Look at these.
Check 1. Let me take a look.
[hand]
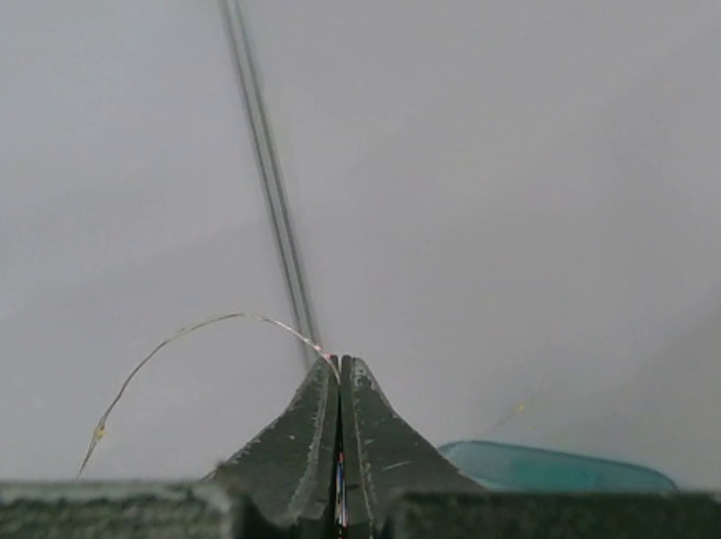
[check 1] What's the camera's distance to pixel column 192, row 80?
Depth: 41.5 inches.

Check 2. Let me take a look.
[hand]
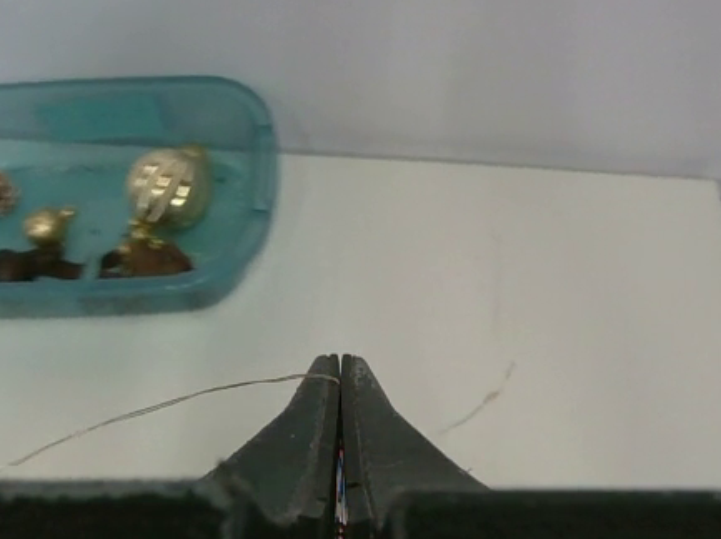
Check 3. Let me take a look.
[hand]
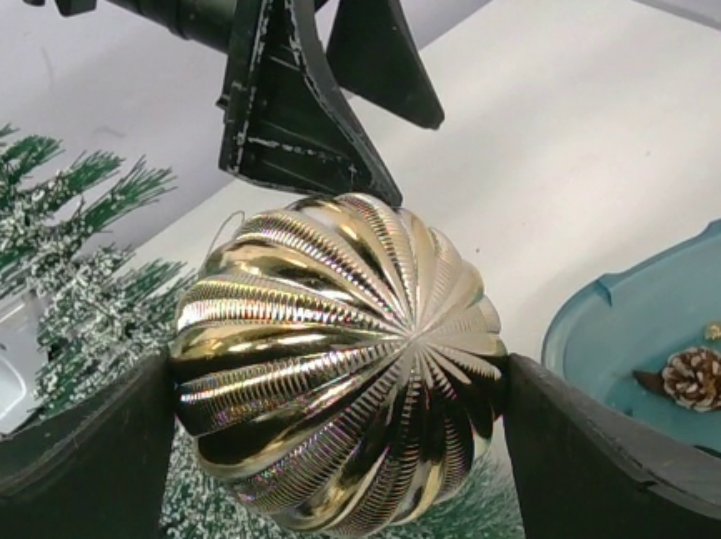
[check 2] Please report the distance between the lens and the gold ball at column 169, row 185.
Maybe 23.1 inches.

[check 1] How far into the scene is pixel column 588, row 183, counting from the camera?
About 31.3 inches from the camera.

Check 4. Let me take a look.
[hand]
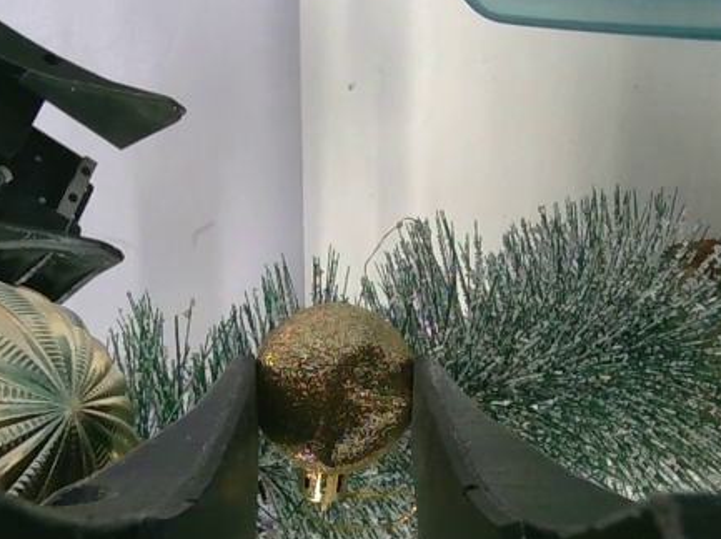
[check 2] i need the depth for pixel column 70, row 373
It's 21.6 inches away.

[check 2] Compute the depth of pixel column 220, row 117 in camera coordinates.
25.7 inches or so.

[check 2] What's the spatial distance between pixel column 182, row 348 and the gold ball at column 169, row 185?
Somewhere around 5.8 inches.

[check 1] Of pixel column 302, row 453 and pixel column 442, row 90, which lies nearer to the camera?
pixel column 302, row 453

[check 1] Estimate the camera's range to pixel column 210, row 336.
Approximately 43.3 inches.

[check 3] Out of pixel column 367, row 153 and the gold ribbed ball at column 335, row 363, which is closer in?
The gold ribbed ball at column 335, row 363 is closest.

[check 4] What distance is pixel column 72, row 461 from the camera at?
Somewhere near 4.5 inches.

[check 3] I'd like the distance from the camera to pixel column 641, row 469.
Pixel column 641, row 469 sits about 3.3 inches away.

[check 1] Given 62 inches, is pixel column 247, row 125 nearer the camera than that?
Yes.

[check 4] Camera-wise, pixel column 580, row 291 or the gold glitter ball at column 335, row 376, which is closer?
The gold glitter ball at column 335, row 376, it seems.

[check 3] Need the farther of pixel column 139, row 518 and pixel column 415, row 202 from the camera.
That's pixel column 415, row 202.

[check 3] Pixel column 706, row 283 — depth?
About 19.0 inches from the camera.

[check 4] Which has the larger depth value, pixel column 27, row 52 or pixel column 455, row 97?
Pixel column 455, row 97.

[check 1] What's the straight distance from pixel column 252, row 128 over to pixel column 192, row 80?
About 5.3 inches apart.

